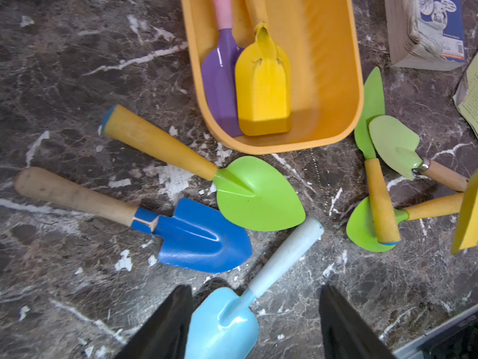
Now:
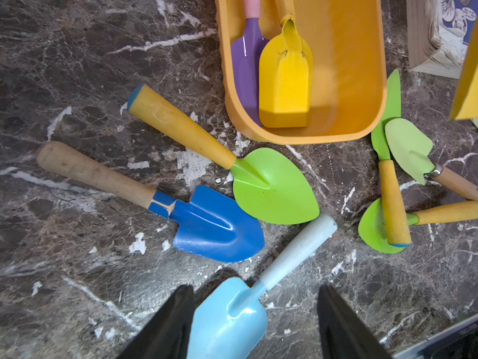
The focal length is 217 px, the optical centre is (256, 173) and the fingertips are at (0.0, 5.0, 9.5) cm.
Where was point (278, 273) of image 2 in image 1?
[268, 279]
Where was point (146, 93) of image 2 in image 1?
[120, 114]
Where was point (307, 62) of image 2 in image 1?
[283, 68]
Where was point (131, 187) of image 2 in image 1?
[111, 207]
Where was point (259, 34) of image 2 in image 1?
[233, 44]
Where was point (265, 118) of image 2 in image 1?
[245, 127]
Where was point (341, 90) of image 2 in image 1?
[321, 92]
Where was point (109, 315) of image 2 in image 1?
[99, 334]
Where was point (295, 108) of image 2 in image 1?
[275, 115]
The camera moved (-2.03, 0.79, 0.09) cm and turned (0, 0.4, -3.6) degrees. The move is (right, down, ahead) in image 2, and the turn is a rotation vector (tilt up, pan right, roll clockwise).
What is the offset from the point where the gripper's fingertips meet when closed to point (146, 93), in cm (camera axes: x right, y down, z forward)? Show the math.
Same point in image 1: (120, 114)
Lens distortion: small
With the camera's turn undone = (120, 114) rotated by (0, -0.4, 3.6) degrees = (122, 105)
Shift in x = 122 − 146 = -24 px
Pixels from centre = 122 − 256 = -134 px
Depth = (focal length × move right − pixels from centre × move ahead) ÷ shift = (217 × (-2.03) − (-134) × 0.09) ÷ (-24) = (-440.51 − (-12.06)) ÷ (-24) = -428.45 ÷ (-24) = 17.9 cm
Right of the camera ≈ -9.0 cm
Down from the camera ≈ -6.2 cm
Offset = (right, down, depth) − fingertips = (-9.0, -6.2, 17.9) − (0.0, 5.0, 9.5) = (-9.0, -11.2, 8.4) cm
Would closing now pinch that exact spot? no
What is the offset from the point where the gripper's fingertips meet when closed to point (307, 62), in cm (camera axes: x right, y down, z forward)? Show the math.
Same point in image 1: (283, 68)
Lens distortion: small
With the camera's turn undone = (283, 68) rotated by (0, -0.4, 3.6) degrees = (288, 70)
Shift in x = 288 − 307 = -19 px
Pixels from centre = 288 − 256 = 32 px
Depth = (focal length × move right − pixels from centre × move ahead) ÷ shift = (217 × (-2.03) − 32 × 0.09) ÷ (-19) = (-440.51 − 2.88) ÷ (-19) = -443.39 ÷ (-19) = 23.3 cm
Right of the camera ≈ 5.6 cm
Down from the camera ≈ -11.3 cm
Offset = (right, down, depth) − fingertips = (5.6, -11.3, 23.3) − (0.0, 5.0, 9.5) = (5.6, -16.3, 13.8) cm
Would closing now pinch that exact spot? no
